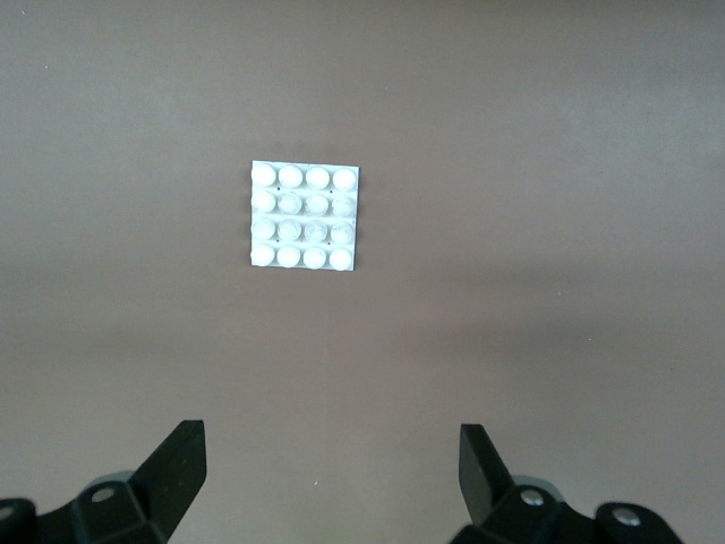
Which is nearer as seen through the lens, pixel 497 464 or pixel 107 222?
pixel 497 464

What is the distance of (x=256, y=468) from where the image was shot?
0.62m

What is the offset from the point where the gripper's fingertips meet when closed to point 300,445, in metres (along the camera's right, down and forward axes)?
(-0.079, 0.181, 0.446)

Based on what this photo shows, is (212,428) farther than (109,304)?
Yes

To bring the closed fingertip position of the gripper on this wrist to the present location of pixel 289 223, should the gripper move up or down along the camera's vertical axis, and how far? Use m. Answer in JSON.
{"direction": "up", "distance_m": 0.120}

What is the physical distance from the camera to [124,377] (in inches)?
22.97

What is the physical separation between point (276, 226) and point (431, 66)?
26.2cm

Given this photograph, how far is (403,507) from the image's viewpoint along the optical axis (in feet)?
2.08

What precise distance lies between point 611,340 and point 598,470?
200mm

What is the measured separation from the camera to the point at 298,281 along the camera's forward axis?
56.1 centimetres

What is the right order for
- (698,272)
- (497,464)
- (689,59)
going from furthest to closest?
(698,272), (689,59), (497,464)

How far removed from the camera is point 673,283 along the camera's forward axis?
57.1cm

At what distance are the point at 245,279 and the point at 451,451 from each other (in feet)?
1.22

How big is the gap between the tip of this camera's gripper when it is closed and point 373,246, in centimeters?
40.1

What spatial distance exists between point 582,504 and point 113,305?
715 millimetres

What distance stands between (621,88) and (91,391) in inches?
30.66

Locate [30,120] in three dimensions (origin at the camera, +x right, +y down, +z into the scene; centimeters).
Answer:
(-39.6, -18.1, 51.3)

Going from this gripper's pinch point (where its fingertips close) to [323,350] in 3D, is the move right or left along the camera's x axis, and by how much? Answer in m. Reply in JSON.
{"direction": "left", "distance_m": 0.045}

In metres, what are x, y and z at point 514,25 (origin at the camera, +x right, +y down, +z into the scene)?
(0.172, -0.287, 0.502)

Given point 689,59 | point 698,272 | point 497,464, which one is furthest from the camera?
point 698,272

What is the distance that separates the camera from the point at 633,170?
1.768 ft

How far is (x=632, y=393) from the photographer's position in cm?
60.3

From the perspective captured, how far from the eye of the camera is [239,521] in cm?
63.5

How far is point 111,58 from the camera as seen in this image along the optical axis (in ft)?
1.64

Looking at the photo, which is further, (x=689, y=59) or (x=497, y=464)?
(x=689, y=59)

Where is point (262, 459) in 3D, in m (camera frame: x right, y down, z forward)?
(-0.145, 0.261, 0.613)

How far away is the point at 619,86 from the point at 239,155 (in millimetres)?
462
